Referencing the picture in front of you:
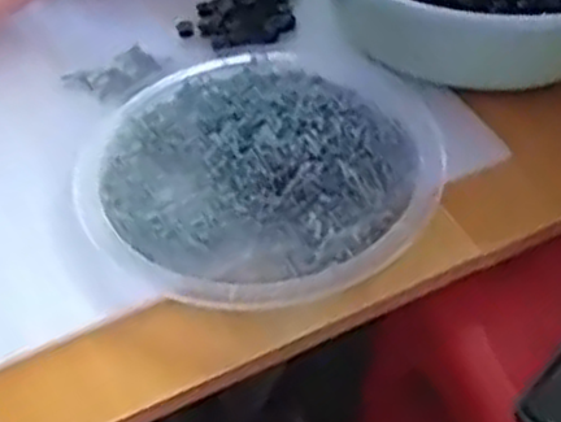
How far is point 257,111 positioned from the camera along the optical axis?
0.67 metres

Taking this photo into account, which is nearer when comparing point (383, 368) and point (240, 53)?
point (240, 53)

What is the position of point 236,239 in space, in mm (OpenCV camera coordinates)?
(-26, 17, 612)

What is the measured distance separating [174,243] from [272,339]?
0.285 ft

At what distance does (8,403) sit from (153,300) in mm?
96

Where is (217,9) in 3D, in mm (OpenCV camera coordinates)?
(-50, -159, 780)

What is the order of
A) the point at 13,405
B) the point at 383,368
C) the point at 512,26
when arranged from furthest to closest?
the point at 383,368
the point at 512,26
the point at 13,405

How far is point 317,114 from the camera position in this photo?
0.65 meters

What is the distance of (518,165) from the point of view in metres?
0.68

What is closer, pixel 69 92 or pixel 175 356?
pixel 175 356

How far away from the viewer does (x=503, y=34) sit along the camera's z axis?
630 mm

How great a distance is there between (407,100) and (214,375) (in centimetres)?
25.2

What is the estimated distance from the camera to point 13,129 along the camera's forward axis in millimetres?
683

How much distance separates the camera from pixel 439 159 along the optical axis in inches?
24.30

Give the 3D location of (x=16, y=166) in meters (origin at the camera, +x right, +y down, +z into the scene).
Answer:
(-0.170, -0.029, 0.653)

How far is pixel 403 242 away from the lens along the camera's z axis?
0.59m

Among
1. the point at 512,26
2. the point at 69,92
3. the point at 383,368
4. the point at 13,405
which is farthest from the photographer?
the point at 383,368

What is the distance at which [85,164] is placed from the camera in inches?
25.55

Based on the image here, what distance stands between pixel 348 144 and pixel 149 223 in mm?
136

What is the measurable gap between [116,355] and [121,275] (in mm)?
53

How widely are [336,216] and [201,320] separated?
0.344 ft

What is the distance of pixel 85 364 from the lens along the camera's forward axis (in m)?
0.57
